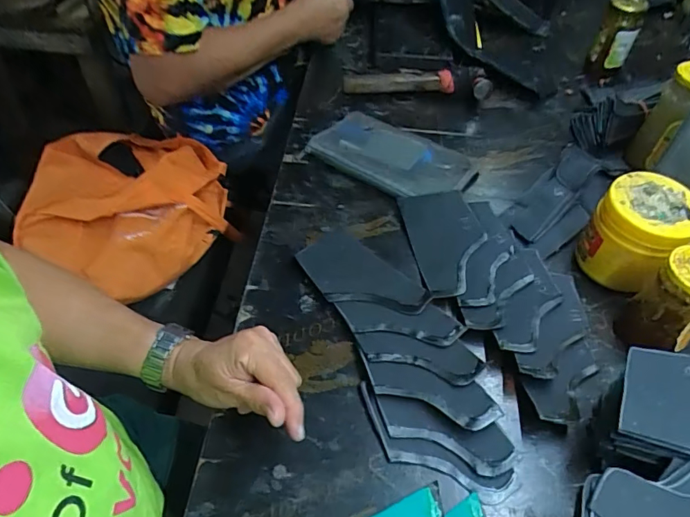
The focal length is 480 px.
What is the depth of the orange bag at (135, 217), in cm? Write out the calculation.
Opposite edges: (12, 228), (231, 228)
Real size ~ 38.6 cm
Apparent size = 231 - 12 = 219 px
Distance = focal length * real size / apparent size = 480 * 38.6 / 219 = 84.6 cm
